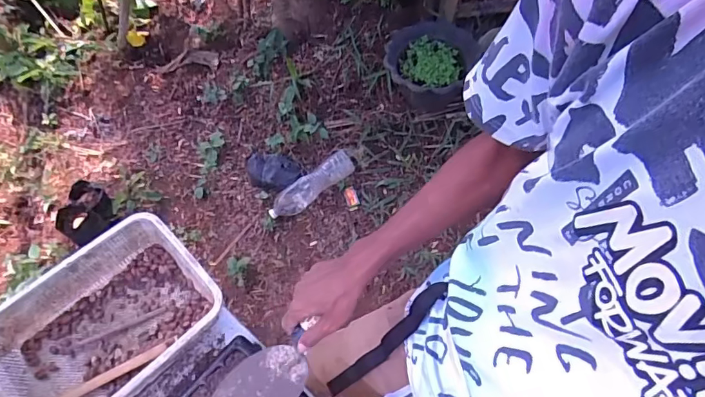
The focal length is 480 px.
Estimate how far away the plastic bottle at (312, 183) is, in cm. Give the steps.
Edge pixels: (271, 217), (352, 156)
Real span ≈ 34.3 cm
Apparent span = √((352 - 271)² + (217 - 156)²) = 101 px
Distance from the camera = focal length · real span / apparent span = 480 · 34.3 / 101 = 163.0 cm
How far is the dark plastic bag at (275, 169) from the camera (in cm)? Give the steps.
Edge pixels: (245, 167), (305, 173)
Real span ≈ 20.8 cm
Apparent span = √((305 - 245)² + (173 - 167)²) = 60 px
Distance from the camera = focal length · real span / apparent span = 480 · 20.8 / 60 = 166.4 cm
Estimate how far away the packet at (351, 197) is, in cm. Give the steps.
Edge pixels: (347, 187), (356, 209)
Real span ≈ 8.1 cm
Apparent span = √((356 - 347)² + (209 - 187)²) = 24 px
Distance from the camera = focal length · real span / apparent span = 480 · 8.1 / 24 = 162.0 cm
